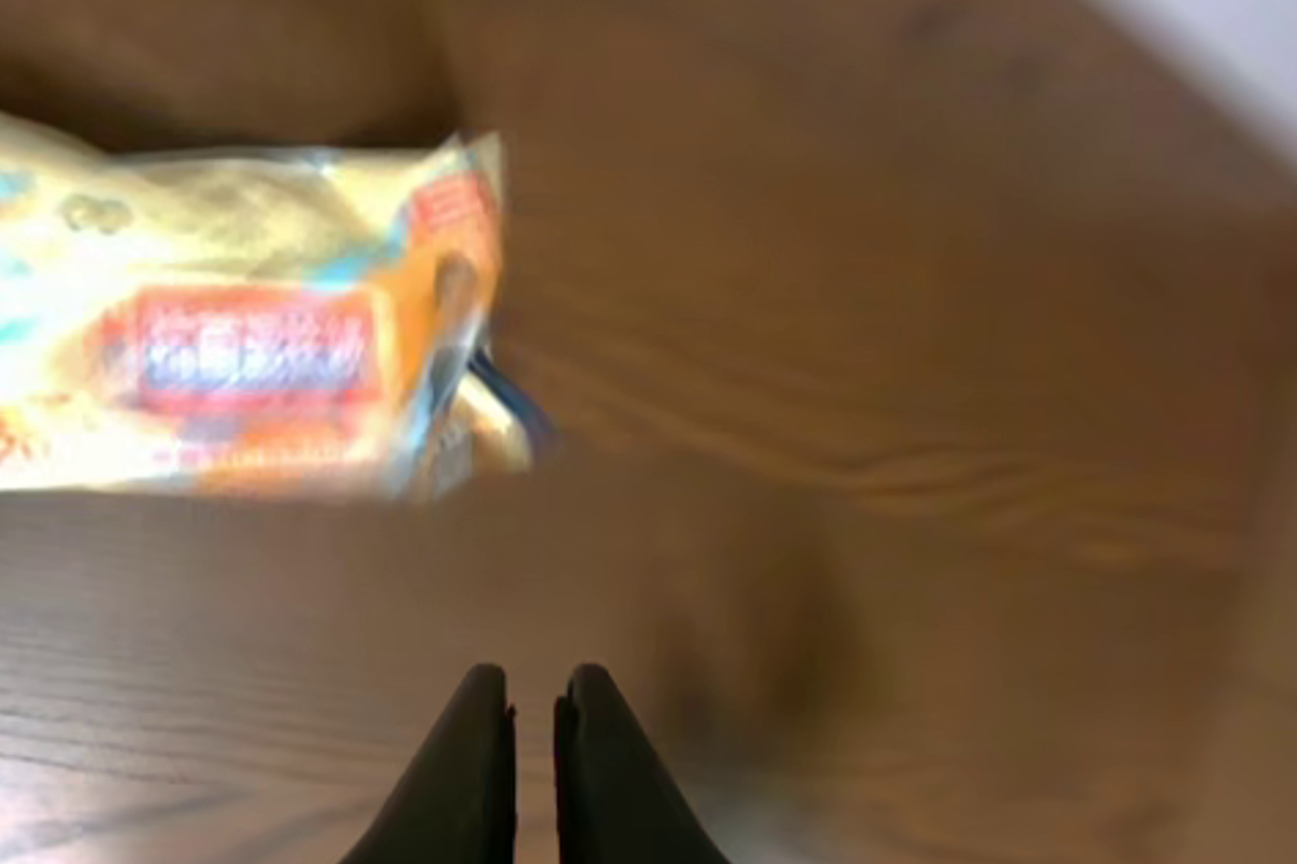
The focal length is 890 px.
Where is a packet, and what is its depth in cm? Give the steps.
Pixel: (187, 319)
Edges: (187, 154), (191, 491)
Apparent size = √((191 − 187)² + (491 − 154)²) = 337 px
Actual size ≈ 12.1 cm
Depth = focal length × actual size ÷ apparent size = 890 × 12.1 ÷ 337 = 32.0 cm
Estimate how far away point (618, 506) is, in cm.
44.3
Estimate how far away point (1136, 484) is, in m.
0.659
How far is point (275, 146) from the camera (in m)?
0.344
